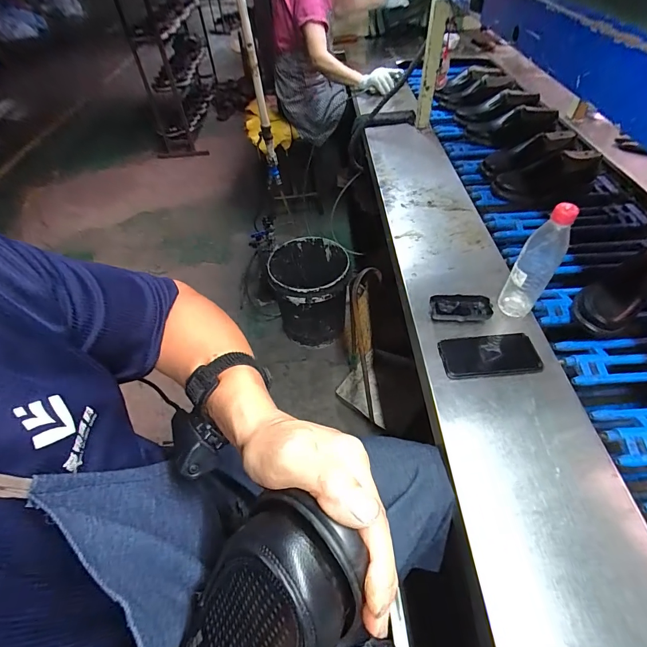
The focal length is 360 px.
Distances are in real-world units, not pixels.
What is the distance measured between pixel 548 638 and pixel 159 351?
1.732 feet

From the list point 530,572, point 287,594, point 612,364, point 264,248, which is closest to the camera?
point 287,594

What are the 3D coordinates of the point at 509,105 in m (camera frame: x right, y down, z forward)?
(0.626, -0.734, 1.212)

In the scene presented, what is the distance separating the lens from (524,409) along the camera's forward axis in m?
0.58

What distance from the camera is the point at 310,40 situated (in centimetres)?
155.3

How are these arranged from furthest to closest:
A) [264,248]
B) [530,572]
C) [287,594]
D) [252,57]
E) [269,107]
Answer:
[269,107] → [264,248] → [252,57] → [530,572] → [287,594]

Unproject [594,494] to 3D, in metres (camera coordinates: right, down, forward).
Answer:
(0.367, 0.232, 0.493)

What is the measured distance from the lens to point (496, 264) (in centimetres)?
79.3

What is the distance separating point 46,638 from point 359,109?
185.4cm

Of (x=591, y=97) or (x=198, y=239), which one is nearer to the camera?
(x=591, y=97)

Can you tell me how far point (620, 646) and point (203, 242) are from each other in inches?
81.86

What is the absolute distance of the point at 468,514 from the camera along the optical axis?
495 mm

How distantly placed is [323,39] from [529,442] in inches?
70.17

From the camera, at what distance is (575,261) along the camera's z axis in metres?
0.85

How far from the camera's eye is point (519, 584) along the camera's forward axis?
1.447 feet

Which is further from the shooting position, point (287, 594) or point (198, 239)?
point (198, 239)

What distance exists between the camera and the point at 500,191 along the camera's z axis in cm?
101.7

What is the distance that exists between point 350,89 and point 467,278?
1.33 meters

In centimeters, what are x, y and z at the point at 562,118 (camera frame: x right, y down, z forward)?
(86.2, -74.0, 129.8)

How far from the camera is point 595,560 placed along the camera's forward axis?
0.45 m

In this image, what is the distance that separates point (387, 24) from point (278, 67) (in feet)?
2.80

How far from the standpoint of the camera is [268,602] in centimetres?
19.3

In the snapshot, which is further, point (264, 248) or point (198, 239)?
point (198, 239)
